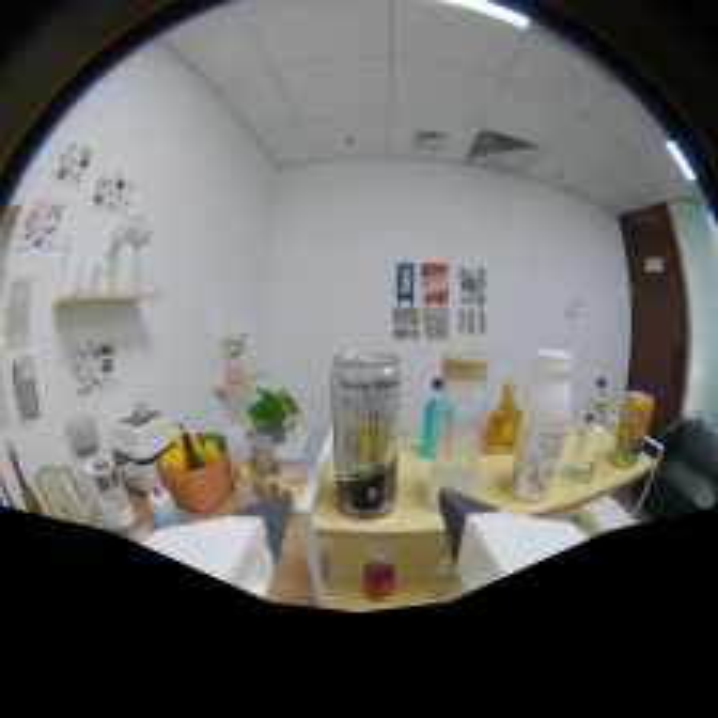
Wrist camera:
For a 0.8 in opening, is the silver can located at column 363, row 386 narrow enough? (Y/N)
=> N
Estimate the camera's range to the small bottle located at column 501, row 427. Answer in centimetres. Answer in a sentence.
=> From the lens, the small bottle located at column 501, row 427 is about 32.2 cm away.
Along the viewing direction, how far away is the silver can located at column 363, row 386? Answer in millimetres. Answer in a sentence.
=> The silver can located at column 363, row 386 sits 197 mm from the camera.
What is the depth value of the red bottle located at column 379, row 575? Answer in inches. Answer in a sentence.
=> From the lens, the red bottle located at column 379, row 575 is about 9.9 in away.
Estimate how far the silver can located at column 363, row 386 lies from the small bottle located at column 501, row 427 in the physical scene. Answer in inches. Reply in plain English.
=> Straight-line distance, the small bottle located at column 501, row 427 to the silver can located at column 363, row 386: 9.1 in.
